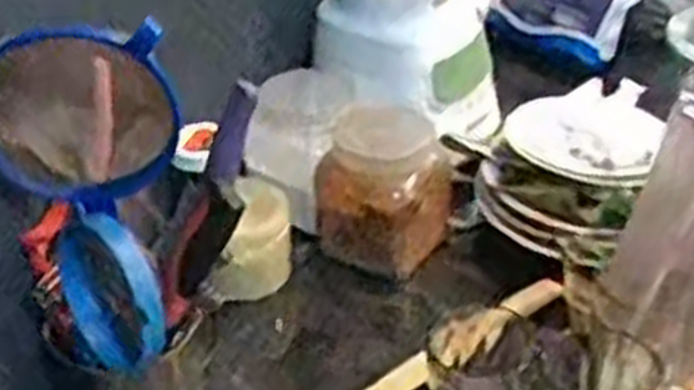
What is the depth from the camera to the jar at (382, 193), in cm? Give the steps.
Edge pixels: (382, 104), (383, 278)
True span across the view ≈ 15.8 cm
Span in the image = √((383 − 382)² + (278 − 104)²) = 174 px
Focal length ≈ 1140 px
Distance from the camera = focal length × true span / span in the image = 1140 × 15.8 / 174 = 103.5 cm
